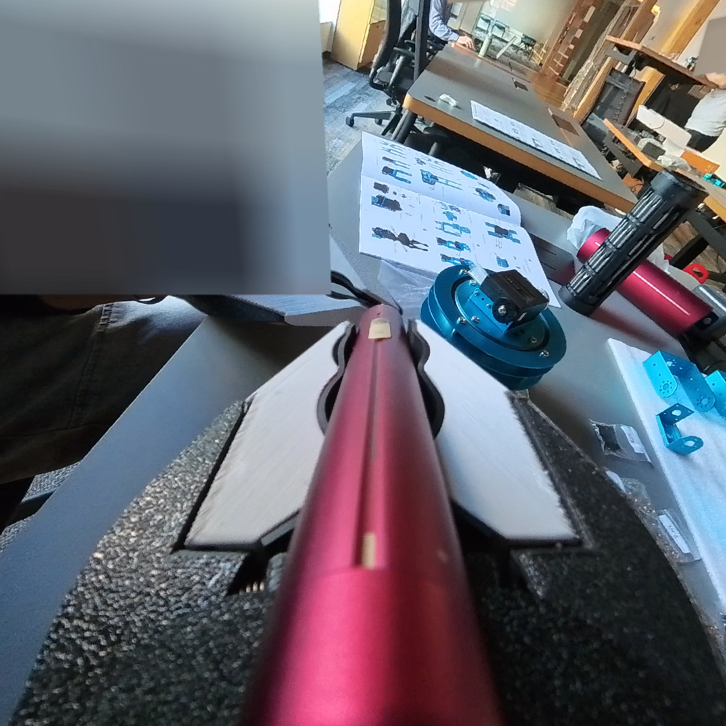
The depth of point column 167, row 525 is seven centimetres.
In this photo, of point column 482, row 304 and point column 419, row 261, the one closer to the camera is point column 482, row 304.
In this image, the depth of point column 341, row 45 is roughly four hundred seven centimetres.
Between point column 482, row 304 and point column 173, row 394, the distance is twenty-three centimetres.
The photo places point column 511, row 442 at a depth of eight centimetres.
